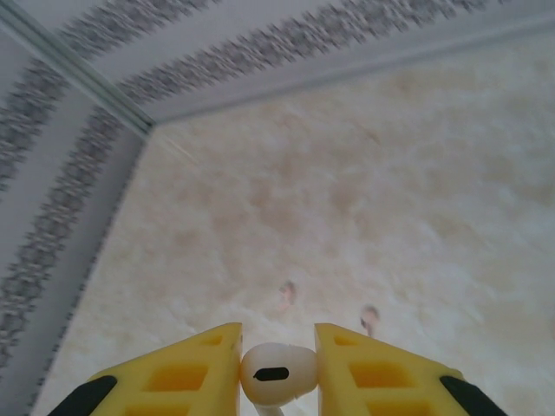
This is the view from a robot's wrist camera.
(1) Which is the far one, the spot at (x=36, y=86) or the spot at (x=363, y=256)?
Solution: the spot at (x=36, y=86)
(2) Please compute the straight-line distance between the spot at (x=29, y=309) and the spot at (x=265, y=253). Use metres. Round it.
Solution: 0.48 m
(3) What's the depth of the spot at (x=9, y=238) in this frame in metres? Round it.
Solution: 0.60 m
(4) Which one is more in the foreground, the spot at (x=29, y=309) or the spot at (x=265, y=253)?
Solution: the spot at (x=265, y=253)
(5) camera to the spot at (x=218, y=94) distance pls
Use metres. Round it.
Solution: 0.69 m
